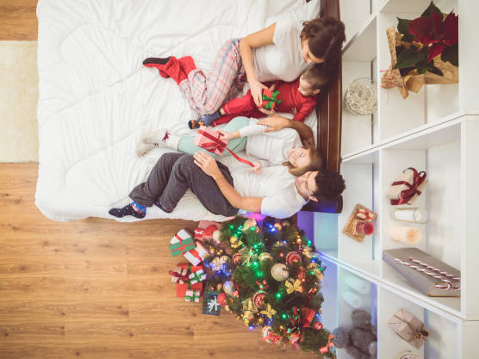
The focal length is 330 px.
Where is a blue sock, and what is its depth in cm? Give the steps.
Position in the image: (129, 211)
Opposite edges: (108, 212), (145, 210)
Size in the image = √((145 - 108)² + (212 - 210)²) = 37 px
Physical size ≈ 22.8 cm
Distance from the camera = focal length · physical size / size in the image = 330 · 22.8 / 37 = 203.4 cm
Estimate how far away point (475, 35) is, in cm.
127.2
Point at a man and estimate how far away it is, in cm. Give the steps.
Position in the image: (230, 186)
Opposite edges: (109, 210), (344, 184)
Size in the image = √((344 - 109)² + (210 - 184)²) = 236 px
Physical size ≈ 142.9 cm
Distance from the camera = focal length · physical size / size in the image = 330 · 142.9 / 236 = 199.8 cm
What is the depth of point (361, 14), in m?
1.99
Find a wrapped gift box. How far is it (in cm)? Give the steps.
Position in the image: (407, 187)
Opposite edges: (391, 201), (424, 171)
Size in the image = √((424 - 391)² + (201 - 171)²) = 45 px
Physical size ≈ 21.7 cm
Distance from the camera = focal length · physical size / size in the image = 330 · 21.7 / 45 = 159.1 cm
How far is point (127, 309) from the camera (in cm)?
260.0
